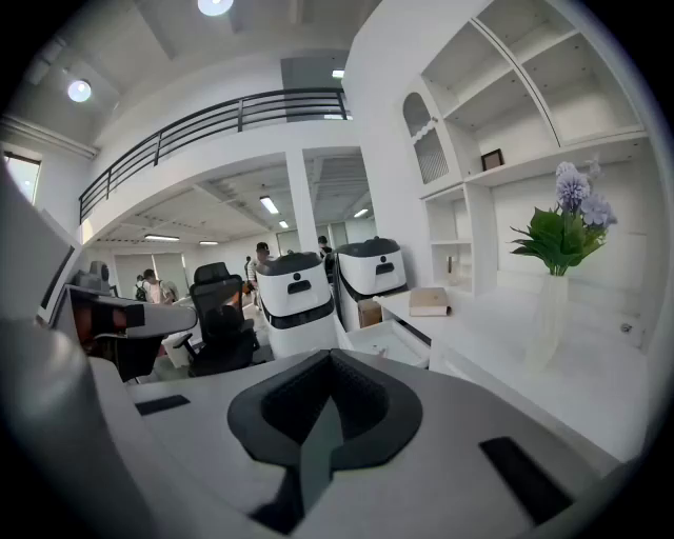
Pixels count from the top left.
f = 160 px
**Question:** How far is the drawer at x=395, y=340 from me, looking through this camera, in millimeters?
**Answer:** 745

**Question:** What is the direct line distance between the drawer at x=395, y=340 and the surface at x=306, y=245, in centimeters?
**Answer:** 137.1

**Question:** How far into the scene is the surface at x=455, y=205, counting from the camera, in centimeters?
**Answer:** 80.5

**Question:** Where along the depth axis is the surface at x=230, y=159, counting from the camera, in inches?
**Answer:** 57.7

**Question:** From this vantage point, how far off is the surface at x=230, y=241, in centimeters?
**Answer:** 416.1

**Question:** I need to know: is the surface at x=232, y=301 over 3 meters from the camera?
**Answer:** No

